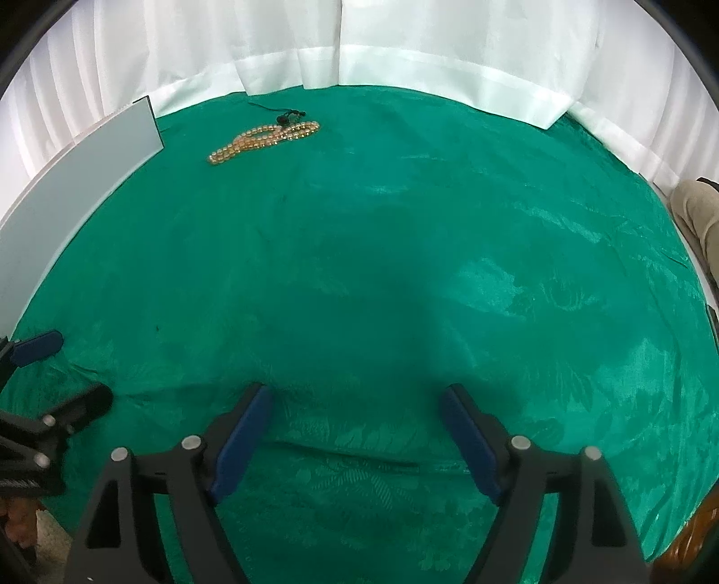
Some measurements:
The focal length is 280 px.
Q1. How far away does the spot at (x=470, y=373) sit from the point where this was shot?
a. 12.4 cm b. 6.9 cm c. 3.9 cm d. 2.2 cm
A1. a

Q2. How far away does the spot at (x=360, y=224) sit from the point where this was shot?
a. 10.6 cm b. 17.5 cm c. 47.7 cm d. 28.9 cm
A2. b

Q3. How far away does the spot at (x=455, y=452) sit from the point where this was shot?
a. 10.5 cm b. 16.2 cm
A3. a

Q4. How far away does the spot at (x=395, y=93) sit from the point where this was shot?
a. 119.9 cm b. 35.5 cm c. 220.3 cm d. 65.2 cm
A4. b

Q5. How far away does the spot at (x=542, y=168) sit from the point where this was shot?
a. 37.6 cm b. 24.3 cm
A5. b

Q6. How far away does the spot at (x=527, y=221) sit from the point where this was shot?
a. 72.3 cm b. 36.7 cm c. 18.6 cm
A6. c

